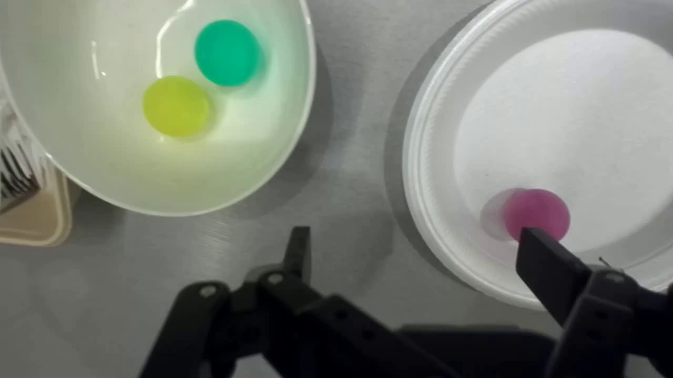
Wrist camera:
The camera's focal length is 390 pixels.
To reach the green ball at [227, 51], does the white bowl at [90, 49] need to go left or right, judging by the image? right
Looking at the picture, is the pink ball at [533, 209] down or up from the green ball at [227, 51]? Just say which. down
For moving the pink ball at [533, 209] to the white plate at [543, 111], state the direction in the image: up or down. up
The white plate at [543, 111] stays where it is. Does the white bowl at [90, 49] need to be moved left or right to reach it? right
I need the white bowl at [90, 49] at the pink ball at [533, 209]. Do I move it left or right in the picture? right
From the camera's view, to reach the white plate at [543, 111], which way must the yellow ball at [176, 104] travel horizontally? right
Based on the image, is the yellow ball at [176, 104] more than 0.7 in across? Yes.
